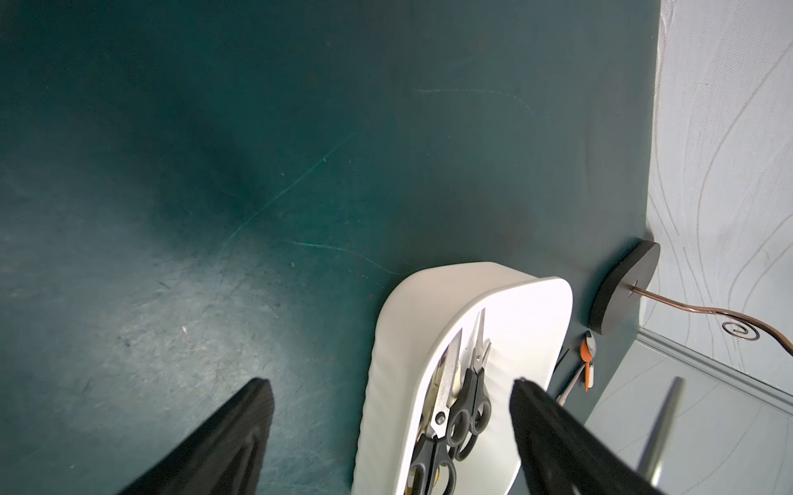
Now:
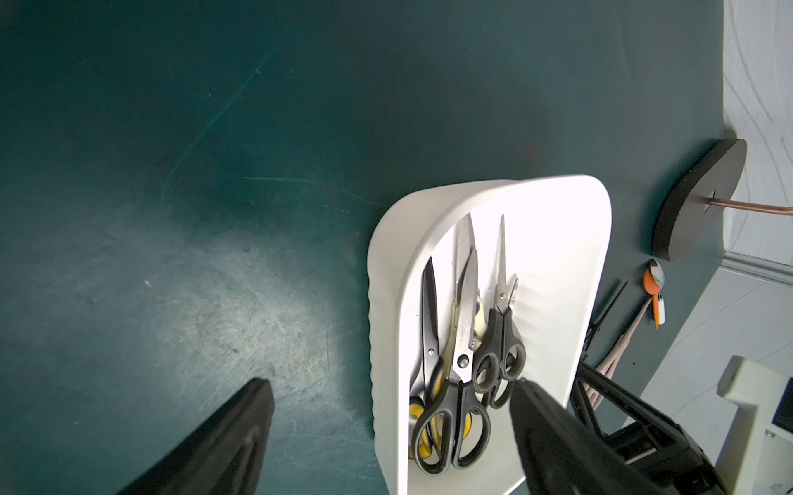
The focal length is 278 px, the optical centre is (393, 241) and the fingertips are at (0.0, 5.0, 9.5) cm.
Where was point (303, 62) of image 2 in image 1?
[360, 156]
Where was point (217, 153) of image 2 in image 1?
[275, 220]
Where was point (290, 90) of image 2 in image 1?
[345, 176]
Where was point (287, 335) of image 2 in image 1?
[292, 384]
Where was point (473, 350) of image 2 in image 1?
[449, 407]
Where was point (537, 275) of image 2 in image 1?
[508, 343]
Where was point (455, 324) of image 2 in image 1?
[436, 382]
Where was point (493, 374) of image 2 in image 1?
[463, 428]
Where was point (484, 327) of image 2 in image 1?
[459, 385]
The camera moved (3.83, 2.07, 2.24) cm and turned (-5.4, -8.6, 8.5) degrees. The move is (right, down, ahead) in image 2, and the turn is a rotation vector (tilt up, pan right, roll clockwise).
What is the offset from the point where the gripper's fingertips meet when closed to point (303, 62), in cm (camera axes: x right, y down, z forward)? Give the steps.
Same point in image 1: (360, 156)
Lens distortion: small
Without the rotation = (360, 156) rotated by (5.4, 8.6, -8.5) degrees = (387, 130)
Shift in x = 387 - 303 = 84 px
Pixels from centre = 387 - 393 = -6 px
Depth = (focal length · move right - pixels from centre · move ahead) / shift = (278 · 3.83 - (-6) · 2.24) / 84 = (1064.74 - (-13.44)) / 84 = 1078.18 / 84 = 12.8 cm
Right of the camera ≈ -4.1 cm
Down from the camera ≈ -7.8 cm
Offset = (right, down, depth) - fingertips = (-4.1, -7.8, 12.8) - (0.0, 5.0, 9.5) = (-4.1, -12.8, 3.3) cm
Between the fingers? no
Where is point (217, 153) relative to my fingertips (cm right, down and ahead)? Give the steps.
Same point in image 1: (275, 220)
Lens distortion: small
Without the rotation = (275, 220) rotated by (5.4, 8.6, -8.5) degrees = (317, 209)
Shift in x = 317 - 217 = 100 px
Pixels from centre = 317 - 393 = -76 px
Depth = (focal length · move right - pixels from centre · move ahead) / shift = (278 · 3.83 - (-76) · 2.24) / 100 = (1064.74 - (-170.24)) / 100 = 1234.98 / 100 = 12.3 cm
Right of the camera ≈ -7.8 cm
Down from the camera ≈ -3.7 cm
Offset = (right, down, depth) - fingertips = (-7.8, -3.7, 12.3) - (0.0, 5.0, 9.5) = (-7.8, -8.7, 2.8) cm
Between the fingers? no
